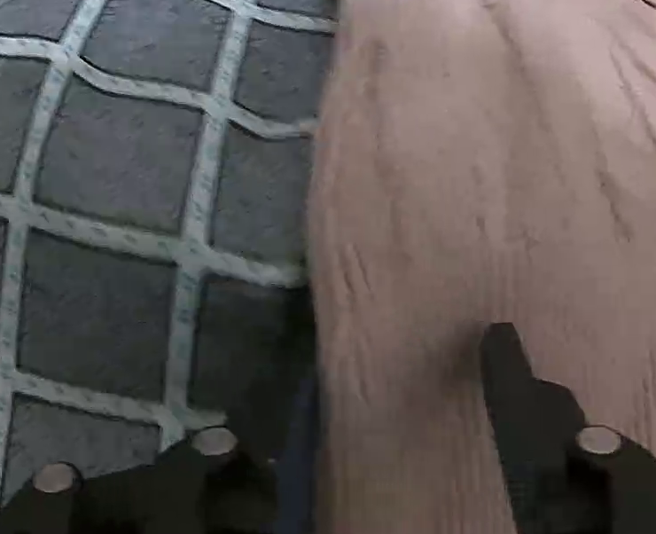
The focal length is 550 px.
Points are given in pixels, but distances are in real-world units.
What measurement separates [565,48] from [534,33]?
1.2cm

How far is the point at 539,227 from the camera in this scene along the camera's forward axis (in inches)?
4.99

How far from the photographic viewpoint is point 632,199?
0.139 m

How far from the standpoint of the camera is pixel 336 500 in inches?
4.22

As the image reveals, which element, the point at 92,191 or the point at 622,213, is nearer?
the point at 92,191

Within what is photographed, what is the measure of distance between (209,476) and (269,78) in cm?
9.5

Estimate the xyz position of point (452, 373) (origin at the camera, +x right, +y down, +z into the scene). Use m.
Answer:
(0.026, 0.024, 0.115)

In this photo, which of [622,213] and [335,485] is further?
[622,213]

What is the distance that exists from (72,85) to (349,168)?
0.229 feet

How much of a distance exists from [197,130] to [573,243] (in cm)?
9.6

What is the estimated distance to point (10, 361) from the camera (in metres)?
0.104

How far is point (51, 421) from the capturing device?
104mm

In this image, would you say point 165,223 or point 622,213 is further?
point 622,213

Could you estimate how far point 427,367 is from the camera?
115mm

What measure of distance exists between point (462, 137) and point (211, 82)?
6.4 cm

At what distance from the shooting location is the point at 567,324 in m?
0.123

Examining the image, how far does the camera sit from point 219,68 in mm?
128

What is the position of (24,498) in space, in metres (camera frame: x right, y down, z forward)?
(-0.046, 0.035, 0.068)

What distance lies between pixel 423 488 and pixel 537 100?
10.9 cm

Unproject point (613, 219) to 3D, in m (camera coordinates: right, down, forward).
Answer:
(0.078, -0.012, 0.135)

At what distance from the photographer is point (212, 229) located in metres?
0.117
